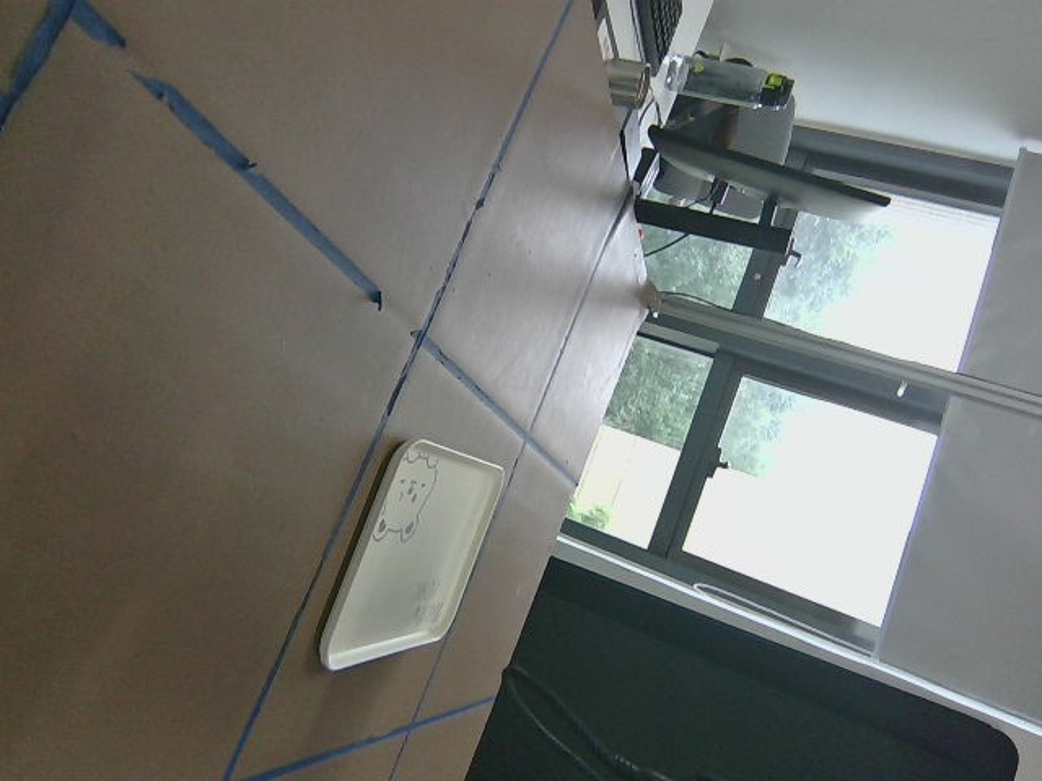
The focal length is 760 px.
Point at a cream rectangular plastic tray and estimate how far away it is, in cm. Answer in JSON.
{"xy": [429, 519], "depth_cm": 81.2}
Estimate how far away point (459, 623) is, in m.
1.02
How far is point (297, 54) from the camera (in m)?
0.43
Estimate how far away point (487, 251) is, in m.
0.74
